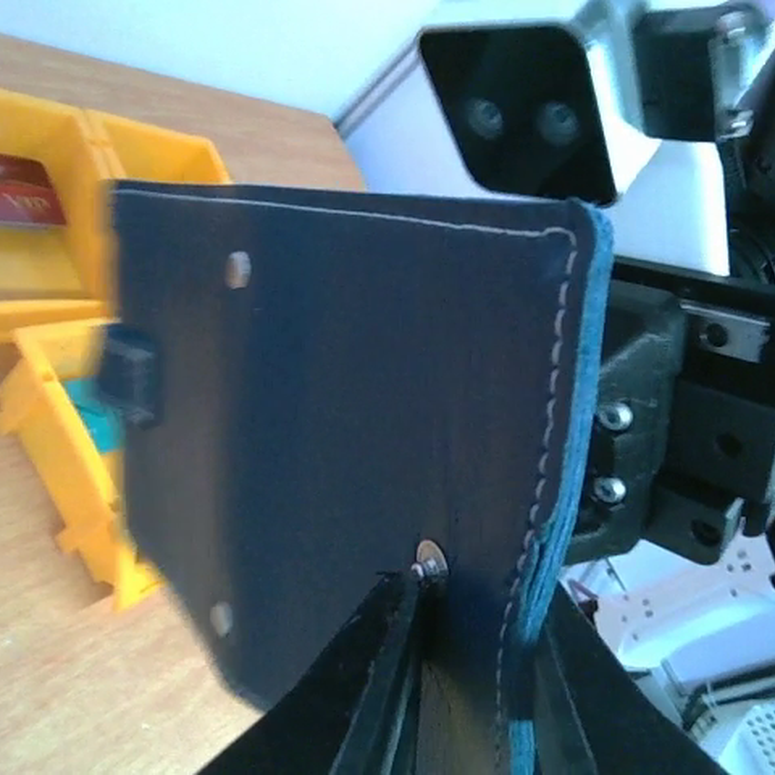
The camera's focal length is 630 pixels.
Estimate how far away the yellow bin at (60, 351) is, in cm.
40.5
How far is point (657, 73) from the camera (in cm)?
11.3
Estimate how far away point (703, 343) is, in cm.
14.5
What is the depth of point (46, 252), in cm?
49.7
